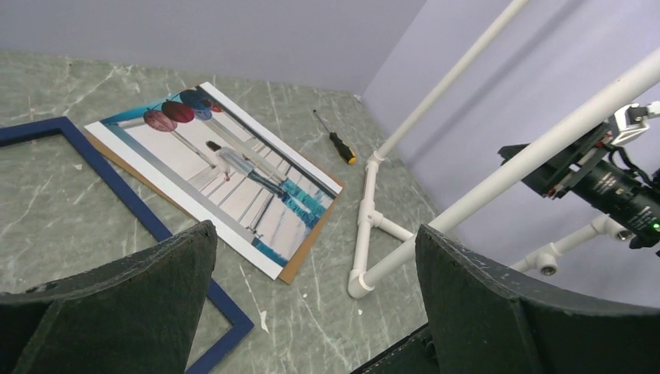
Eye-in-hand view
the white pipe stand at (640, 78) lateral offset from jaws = Right 285 millimeters
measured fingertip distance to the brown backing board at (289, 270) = 435 millimeters
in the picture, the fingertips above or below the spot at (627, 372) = Above
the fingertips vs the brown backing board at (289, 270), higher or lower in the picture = Higher
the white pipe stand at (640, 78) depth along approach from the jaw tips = 190 millimeters
